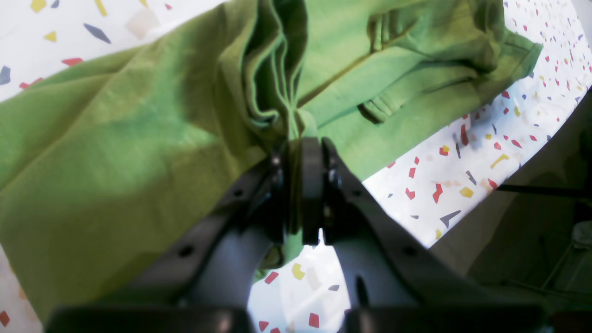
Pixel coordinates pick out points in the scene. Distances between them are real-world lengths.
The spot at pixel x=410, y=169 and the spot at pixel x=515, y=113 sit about 0.185 metres from each other.
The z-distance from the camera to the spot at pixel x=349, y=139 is 0.197 metres.
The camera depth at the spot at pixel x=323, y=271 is 0.187 metres.
